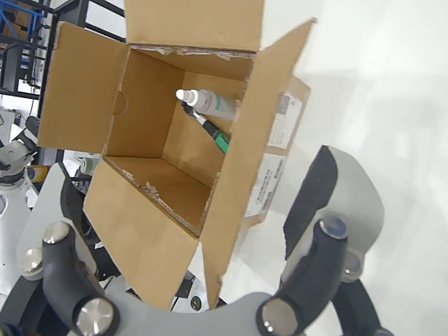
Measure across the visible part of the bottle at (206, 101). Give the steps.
True size ≈ 4.1 cm
Edge pixels: (203, 115), (209, 90)
Size in the image = sqrt((209 - 203)^2 + (115 - 90)^2) = 26 px
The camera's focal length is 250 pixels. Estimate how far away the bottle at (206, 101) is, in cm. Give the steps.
Depth = focal length * true size / size in the image = 250 * 4.1 / 26 = 39.4 cm
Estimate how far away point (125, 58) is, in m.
0.48
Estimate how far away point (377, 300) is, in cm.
30.5
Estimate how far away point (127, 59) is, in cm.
48.2
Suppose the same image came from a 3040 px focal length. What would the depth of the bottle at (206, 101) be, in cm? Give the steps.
Depth = focal length * true size / size in the image = 3040 * 4.1 / 26 = 479.4 cm
